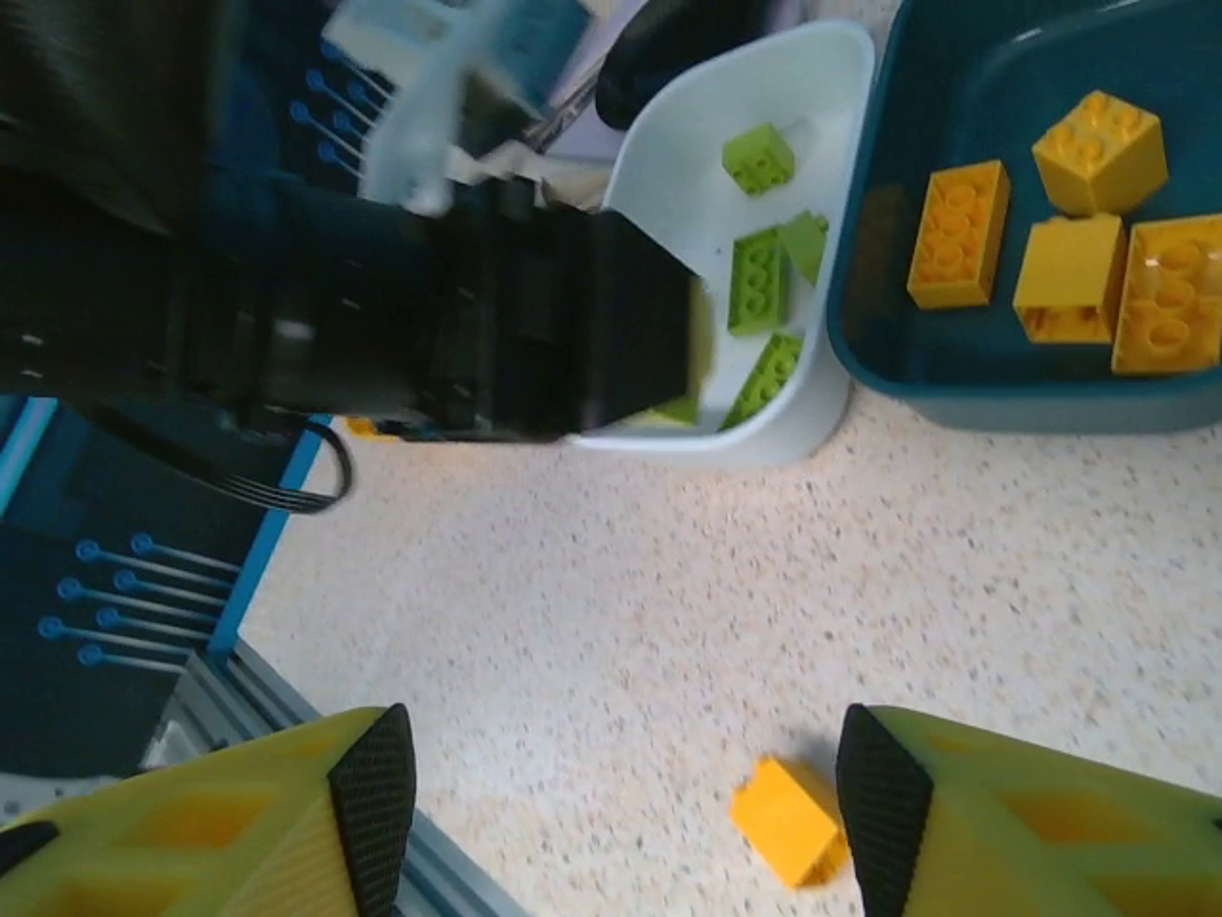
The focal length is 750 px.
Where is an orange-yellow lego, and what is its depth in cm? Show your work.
Location: (957, 253)
Opposite edges: (945, 307), (974, 164)
Size in pixels = sqrt((974 - 945)^2 + (307 - 164)^2) = 146 px
Real size: about 6.8 cm
Distance from the camera = focal length * real size / size in pixels = 750 * 6.8 / 146 = 34.9 cm
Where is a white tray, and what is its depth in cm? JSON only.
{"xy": [804, 77], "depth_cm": 41.7}
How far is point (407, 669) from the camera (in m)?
0.520
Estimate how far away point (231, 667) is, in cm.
70.2
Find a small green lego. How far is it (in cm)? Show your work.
Location: (757, 157)
Opposite edges: (729, 175), (788, 146)
Size in pixels = sqrt((788 - 729)^2 + (175 - 146)^2) = 66 px
Real size: about 3.7 cm
Distance from the camera = focal length * real size / size in pixels = 750 * 3.7 / 66 = 42.0 cm
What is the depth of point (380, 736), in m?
0.082
